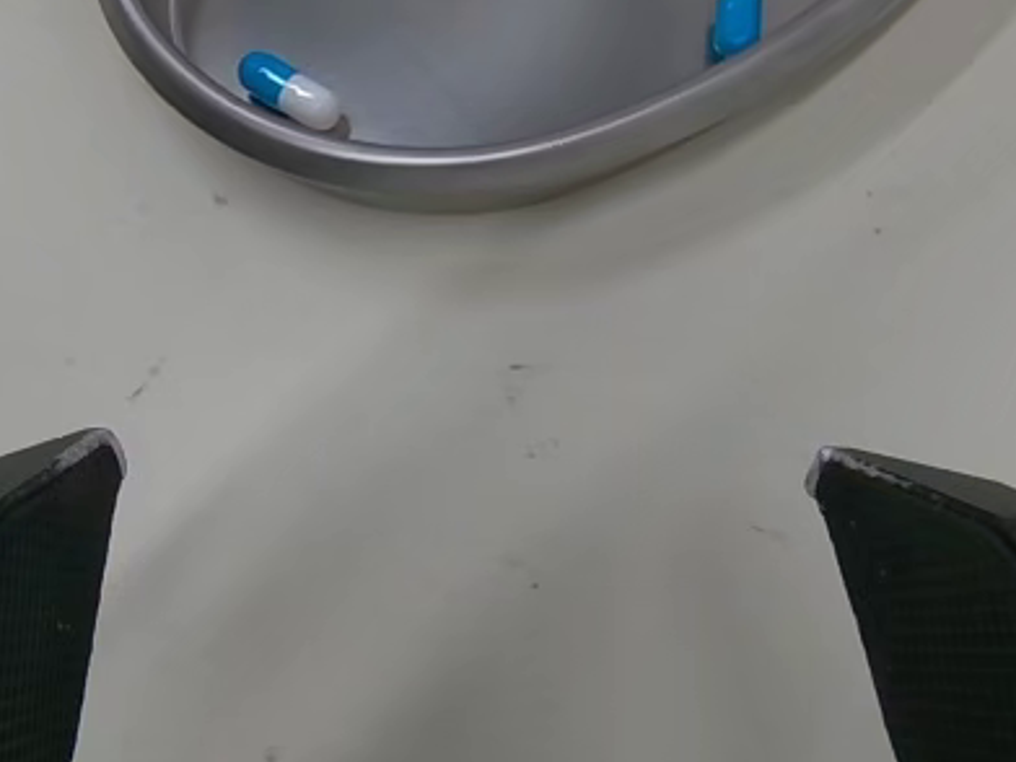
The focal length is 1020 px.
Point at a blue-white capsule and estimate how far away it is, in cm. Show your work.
Location: (270, 79)
Edges: (239, 66), (341, 117)
Size in pixels = sqrt((341 - 239)^2 + (117 - 66)^2) = 114 px
Actual size: about 2.0 cm
Distance from the camera = focal length * actual size / size in pixels = 1020 * 2.0 / 114 = 17.9 cm
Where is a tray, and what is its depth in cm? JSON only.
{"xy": [511, 58], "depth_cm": 17.7}
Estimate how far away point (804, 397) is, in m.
0.149
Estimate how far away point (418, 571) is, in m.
0.149
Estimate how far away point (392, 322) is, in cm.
16.3
